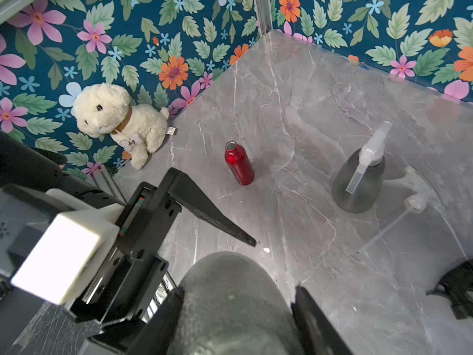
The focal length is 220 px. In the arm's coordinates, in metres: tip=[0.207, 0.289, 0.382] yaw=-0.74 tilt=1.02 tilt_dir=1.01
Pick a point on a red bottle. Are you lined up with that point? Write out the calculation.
Red bottle: at (239, 163)
Spot straight below the gripper: (287, 312)
Gap right in the picture ≈ -0.064 m
Gap up in the picture ≈ 0.253 m
Picture right, in the arm's axes = (cos(yaw), sin(yaw)) = (cos(-0.74), sin(-0.74)) = (0.738, -0.674)
Picture up, in the arm's axes = (-sin(yaw), cos(yaw)) = (0.674, 0.738)
Move = gap right * picture right + gap up * picture up = -0.064 * (0.738, -0.674) + 0.253 * (0.674, 0.738) = (0.123, 0.230) m
New position = tip + move = (0.207, 0.289) + (0.123, 0.230) = (0.330, 0.519) m
Length of the move = sqrt(0.123^2 + 0.230^2) = 0.261 m
Lined up (within 0.02 m)? 0.261 >= 0.02, so no
